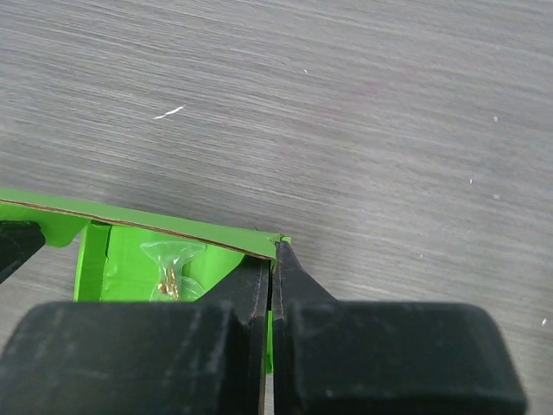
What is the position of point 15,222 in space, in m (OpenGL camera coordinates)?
(-0.121, -0.007, -0.154)

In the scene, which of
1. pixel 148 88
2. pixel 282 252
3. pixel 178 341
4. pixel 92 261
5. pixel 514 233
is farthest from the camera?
pixel 148 88

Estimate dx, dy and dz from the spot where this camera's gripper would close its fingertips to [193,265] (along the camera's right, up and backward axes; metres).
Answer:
(-0.052, -0.021, -0.073)

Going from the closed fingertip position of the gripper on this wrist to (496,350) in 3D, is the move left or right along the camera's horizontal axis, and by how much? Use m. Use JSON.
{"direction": "right", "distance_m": 0.024}

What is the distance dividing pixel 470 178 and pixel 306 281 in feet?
0.69

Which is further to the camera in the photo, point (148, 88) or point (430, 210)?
point (148, 88)

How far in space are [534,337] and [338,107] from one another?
0.21 m

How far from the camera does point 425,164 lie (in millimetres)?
254

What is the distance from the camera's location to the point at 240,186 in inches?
9.82

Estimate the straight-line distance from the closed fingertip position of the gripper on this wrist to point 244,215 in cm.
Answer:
9.8

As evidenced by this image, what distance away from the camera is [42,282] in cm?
23.3

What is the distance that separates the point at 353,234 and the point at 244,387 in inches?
7.52

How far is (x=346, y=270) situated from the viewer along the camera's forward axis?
0.776 feet

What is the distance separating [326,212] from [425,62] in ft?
0.50

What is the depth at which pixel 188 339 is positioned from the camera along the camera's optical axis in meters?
0.03

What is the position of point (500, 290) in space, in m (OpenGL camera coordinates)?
(0.156, -0.058, -0.234)

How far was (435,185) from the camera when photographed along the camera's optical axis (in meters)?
0.25

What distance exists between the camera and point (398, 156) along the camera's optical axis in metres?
0.26

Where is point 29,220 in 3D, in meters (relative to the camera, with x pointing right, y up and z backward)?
(-0.119, -0.007, -0.160)

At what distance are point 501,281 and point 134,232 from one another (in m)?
0.25

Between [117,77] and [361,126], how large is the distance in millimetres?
197

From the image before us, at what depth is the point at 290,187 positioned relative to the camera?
0.819 ft

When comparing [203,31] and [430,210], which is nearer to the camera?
[430,210]

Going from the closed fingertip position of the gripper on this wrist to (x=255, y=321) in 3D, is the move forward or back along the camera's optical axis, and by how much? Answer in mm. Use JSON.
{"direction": "back", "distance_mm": 87}

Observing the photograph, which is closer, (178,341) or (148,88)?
(178,341)

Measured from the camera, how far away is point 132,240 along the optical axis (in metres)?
0.22

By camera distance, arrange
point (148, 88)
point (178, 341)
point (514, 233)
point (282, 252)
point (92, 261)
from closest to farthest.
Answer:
point (178, 341), point (282, 252), point (92, 261), point (514, 233), point (148, 88)
